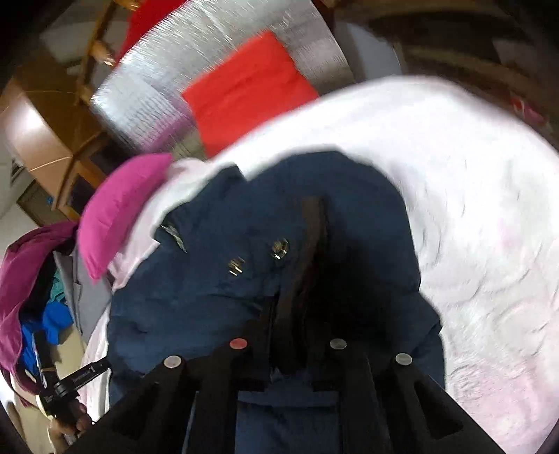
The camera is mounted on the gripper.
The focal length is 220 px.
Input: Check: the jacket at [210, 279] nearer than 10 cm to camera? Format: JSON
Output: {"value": false}
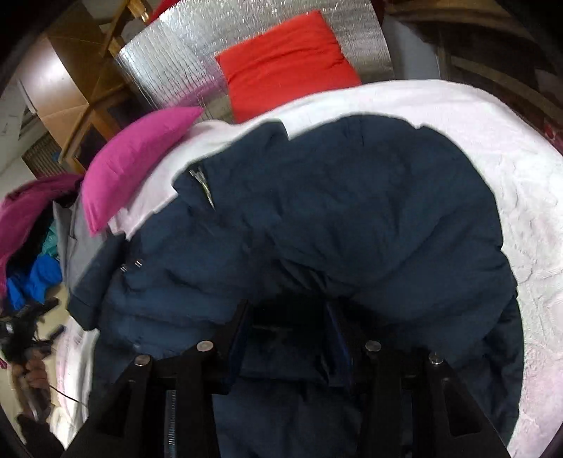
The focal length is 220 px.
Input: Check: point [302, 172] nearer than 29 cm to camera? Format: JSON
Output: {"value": true}
